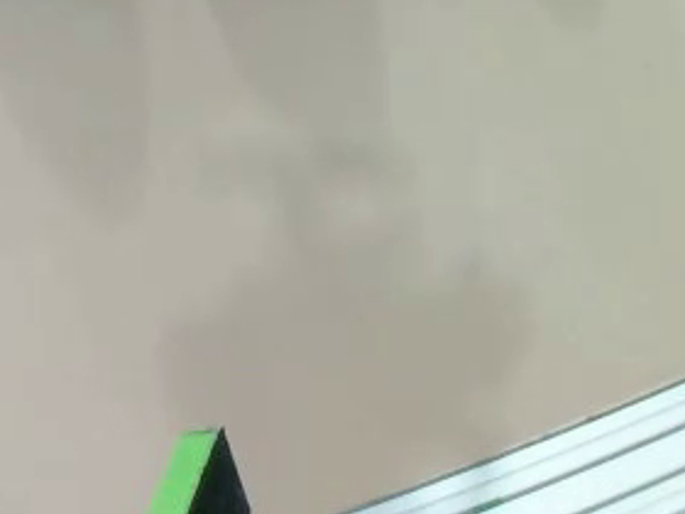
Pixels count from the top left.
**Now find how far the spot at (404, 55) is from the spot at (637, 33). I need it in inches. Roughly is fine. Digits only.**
5

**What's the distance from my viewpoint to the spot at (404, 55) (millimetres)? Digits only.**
411

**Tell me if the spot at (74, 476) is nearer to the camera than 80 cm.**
yes

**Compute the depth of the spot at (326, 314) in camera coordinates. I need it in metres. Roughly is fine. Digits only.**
0.42

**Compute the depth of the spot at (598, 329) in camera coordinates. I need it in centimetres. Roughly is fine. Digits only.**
42

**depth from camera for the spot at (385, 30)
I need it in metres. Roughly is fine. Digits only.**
0.41

